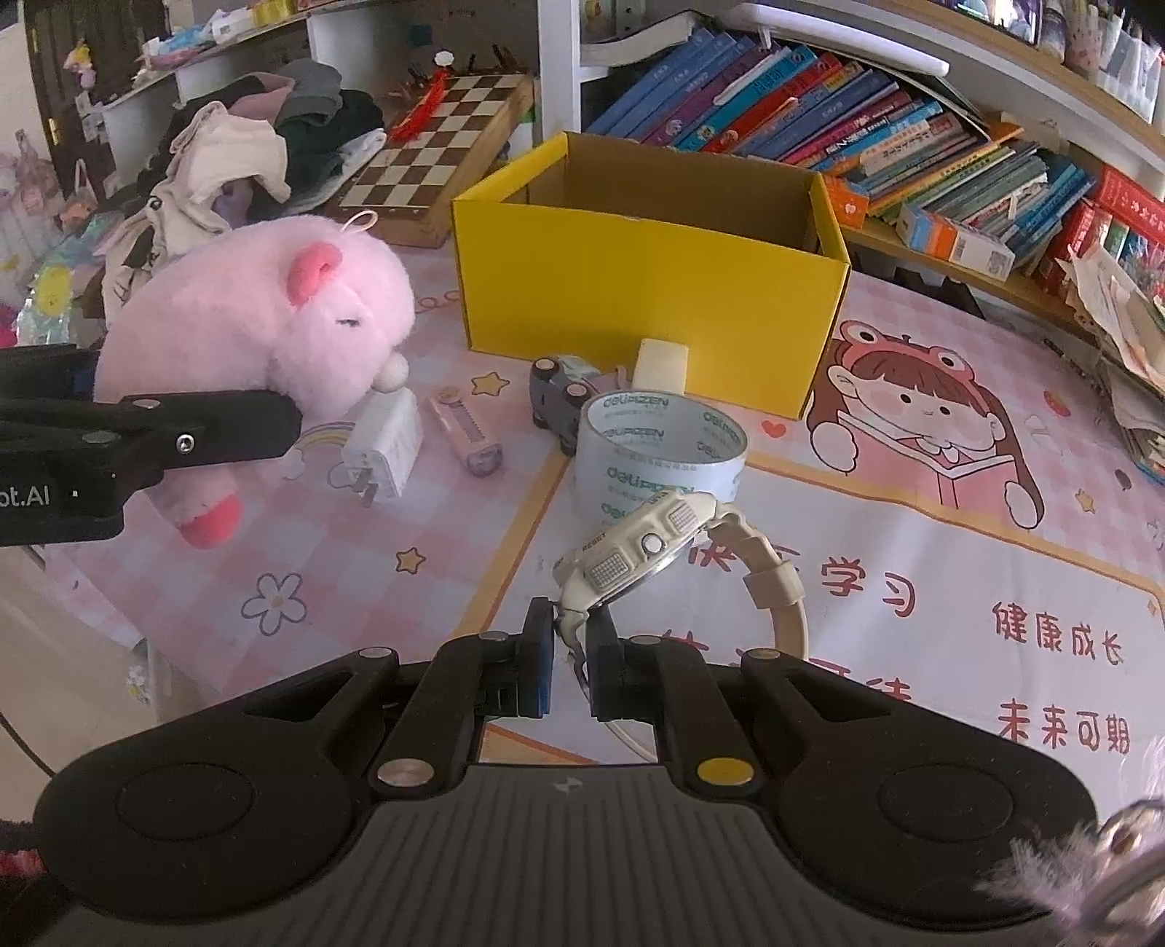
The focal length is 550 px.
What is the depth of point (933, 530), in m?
0.277
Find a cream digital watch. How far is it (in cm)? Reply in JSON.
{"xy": [647, 547], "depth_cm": 12.4}
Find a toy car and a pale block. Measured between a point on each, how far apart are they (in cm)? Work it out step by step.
Toy car: at (561, 389), depth ≈ 29.8 cm
Pale block: at (659, 363), depth ≈ 31.2 cm
Offset in the image plane ≈ 6.0 cm
Depth offset = 31.2 - 29.8 = 1.4 cm
Distance = √(offset in the image plane² + depth offset²) = √(6.0² + 1.4²) = 6.2 cm
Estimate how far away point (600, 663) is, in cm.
9.6
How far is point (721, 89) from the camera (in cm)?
48.5
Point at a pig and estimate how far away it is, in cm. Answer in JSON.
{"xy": [263, 320], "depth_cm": 11.5}
